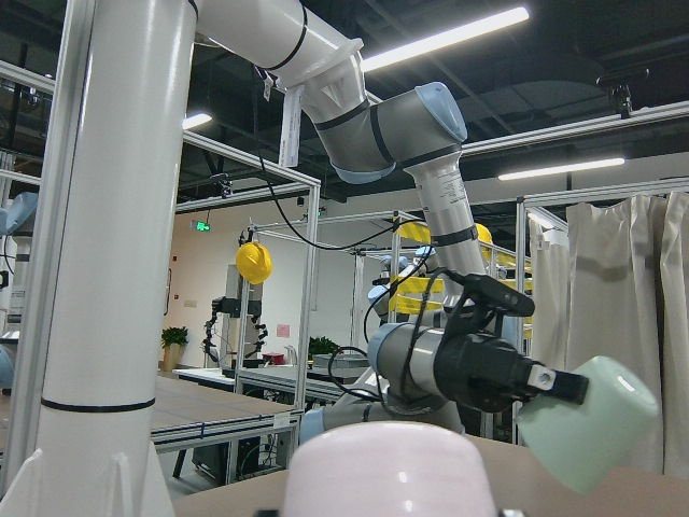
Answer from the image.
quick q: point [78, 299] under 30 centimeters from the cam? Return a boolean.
false
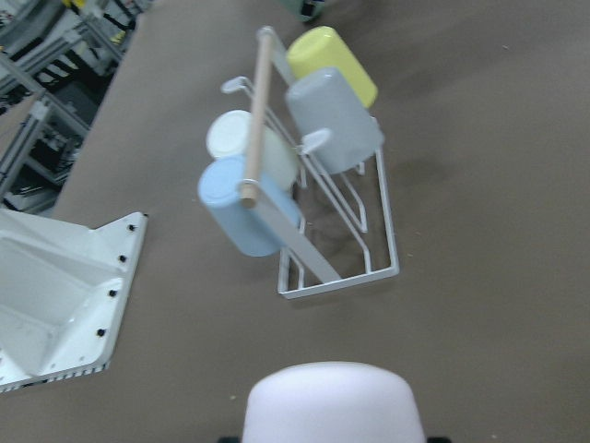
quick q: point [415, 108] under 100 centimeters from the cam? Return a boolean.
true
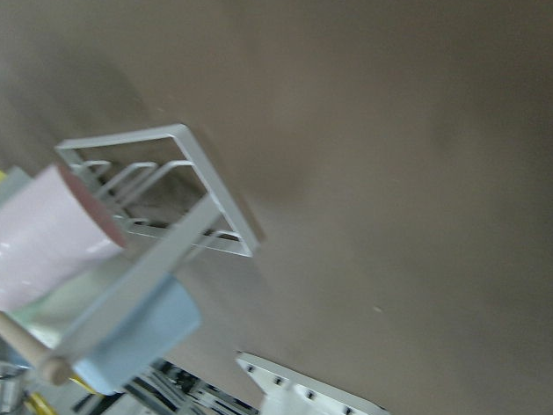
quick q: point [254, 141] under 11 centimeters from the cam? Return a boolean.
false
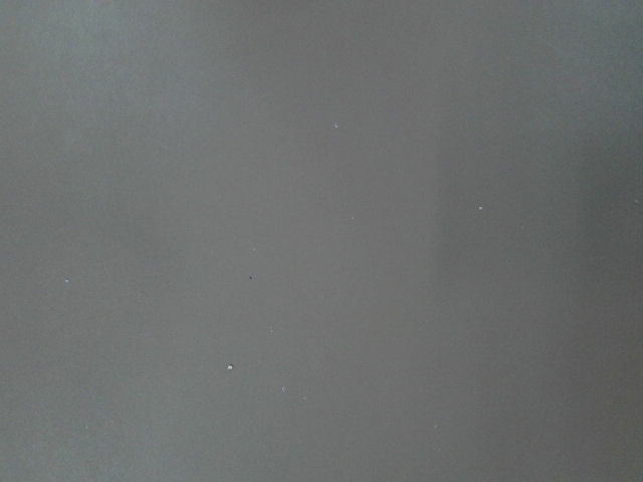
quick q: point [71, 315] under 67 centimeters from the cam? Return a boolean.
true
